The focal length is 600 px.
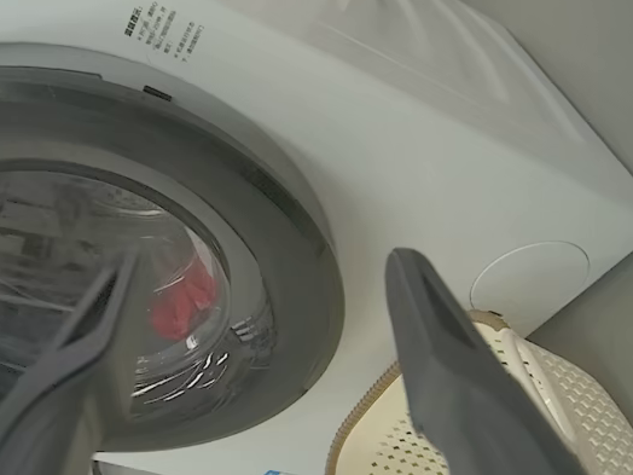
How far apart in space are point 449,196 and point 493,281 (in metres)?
0.114

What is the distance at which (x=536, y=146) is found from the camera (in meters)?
0.480

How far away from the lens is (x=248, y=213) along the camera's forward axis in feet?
1.392

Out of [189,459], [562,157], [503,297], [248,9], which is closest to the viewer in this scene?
[248,9]

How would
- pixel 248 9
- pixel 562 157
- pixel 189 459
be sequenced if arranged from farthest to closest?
pixel 189 459
pixel 562 157
pixel 248 9

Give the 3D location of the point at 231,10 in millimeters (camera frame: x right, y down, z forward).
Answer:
(-55, -146, 362)

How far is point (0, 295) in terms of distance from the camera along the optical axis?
582mm

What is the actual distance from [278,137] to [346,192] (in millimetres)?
77

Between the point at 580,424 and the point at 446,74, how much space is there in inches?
11.02

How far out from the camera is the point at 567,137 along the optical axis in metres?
0.548

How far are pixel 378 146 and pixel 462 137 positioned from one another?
6.1cm

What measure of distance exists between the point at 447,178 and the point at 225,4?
219 millimetres

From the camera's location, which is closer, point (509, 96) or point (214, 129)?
point (214, 129)

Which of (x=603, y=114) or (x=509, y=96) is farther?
(x=603, y=114)

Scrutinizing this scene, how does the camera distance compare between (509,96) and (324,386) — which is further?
(324,386)

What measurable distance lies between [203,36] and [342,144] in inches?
5.16

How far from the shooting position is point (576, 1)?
2.405ft

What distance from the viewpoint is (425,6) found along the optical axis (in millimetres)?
656

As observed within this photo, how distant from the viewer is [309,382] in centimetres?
57.5

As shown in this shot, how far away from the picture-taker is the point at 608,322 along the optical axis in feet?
1.911

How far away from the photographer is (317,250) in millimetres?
445

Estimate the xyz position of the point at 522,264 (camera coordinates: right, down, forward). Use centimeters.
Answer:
(17.7, 2.1, 54.4)

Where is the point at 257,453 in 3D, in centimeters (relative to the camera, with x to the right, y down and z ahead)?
(-7.3, 25.7, 73.5)
